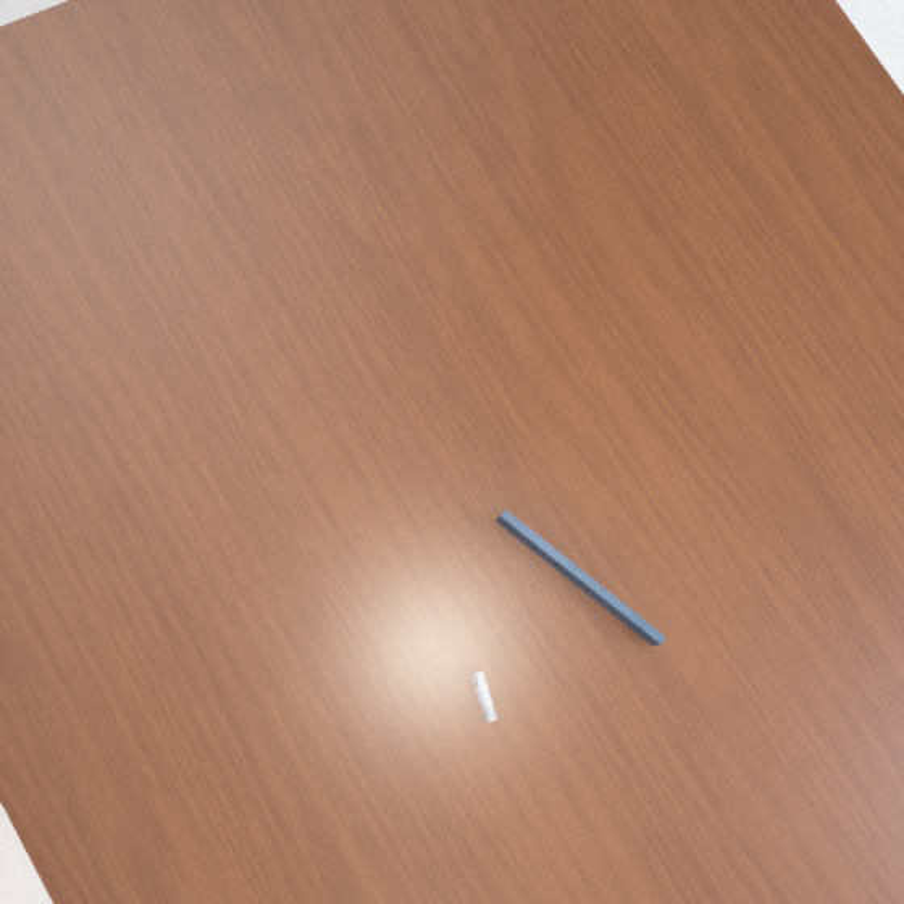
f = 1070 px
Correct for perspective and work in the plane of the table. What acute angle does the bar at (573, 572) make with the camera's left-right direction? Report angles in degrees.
~38 deg
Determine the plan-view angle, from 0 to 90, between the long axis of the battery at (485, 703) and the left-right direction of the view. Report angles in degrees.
~73 deg
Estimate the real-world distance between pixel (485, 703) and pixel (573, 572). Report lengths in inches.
~5.6 inches
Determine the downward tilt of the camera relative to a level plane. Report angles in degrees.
~73 deg
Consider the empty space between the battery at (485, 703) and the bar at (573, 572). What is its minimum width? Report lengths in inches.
~4.6 inches
